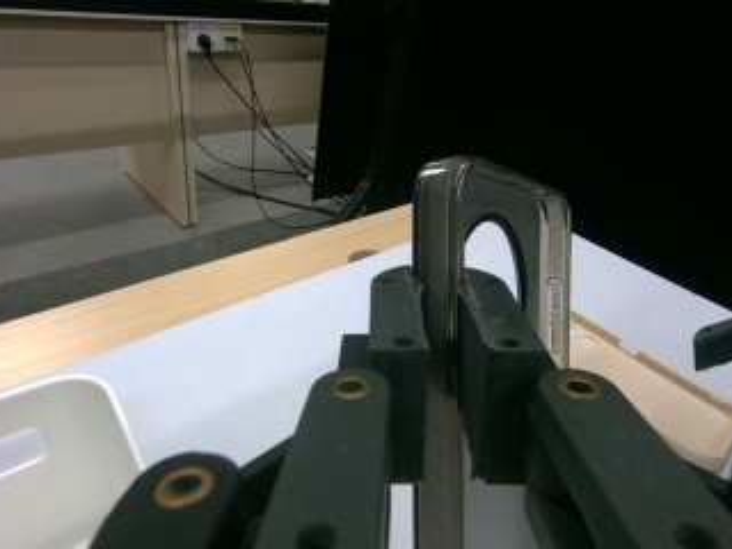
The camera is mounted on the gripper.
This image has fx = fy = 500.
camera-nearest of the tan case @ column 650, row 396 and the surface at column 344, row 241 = tan case @ column 650, row 396
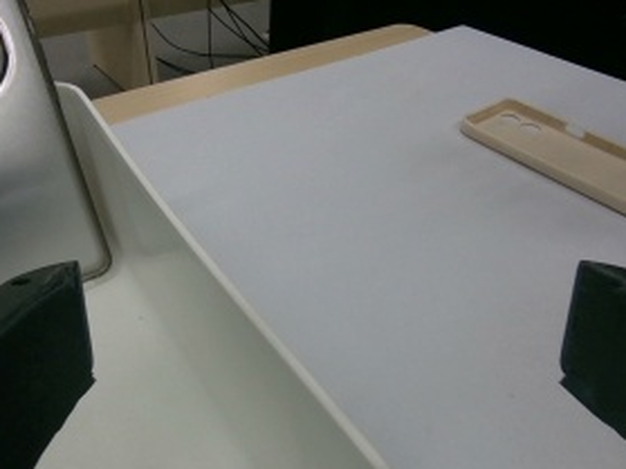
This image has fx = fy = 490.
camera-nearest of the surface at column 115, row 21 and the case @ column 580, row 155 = case @ column 580, row 155
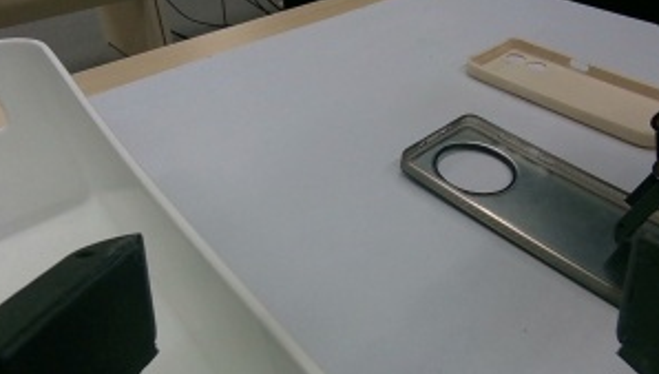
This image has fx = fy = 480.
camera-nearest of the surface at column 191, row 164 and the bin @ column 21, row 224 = bin @ column 21, row 224
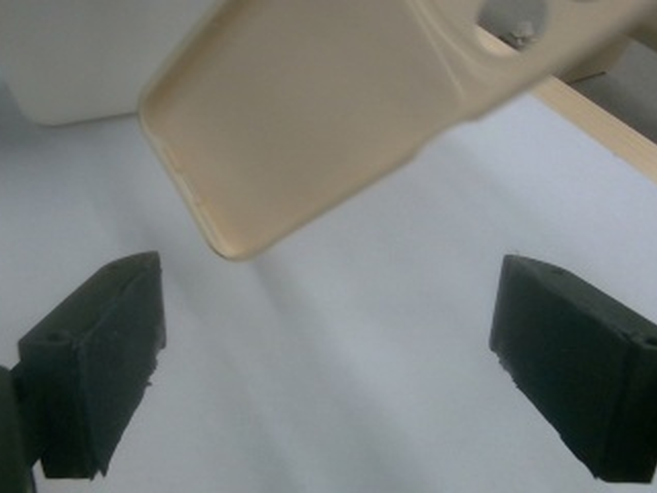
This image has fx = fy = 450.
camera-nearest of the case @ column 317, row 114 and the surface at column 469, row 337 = case @ column 317, row 114
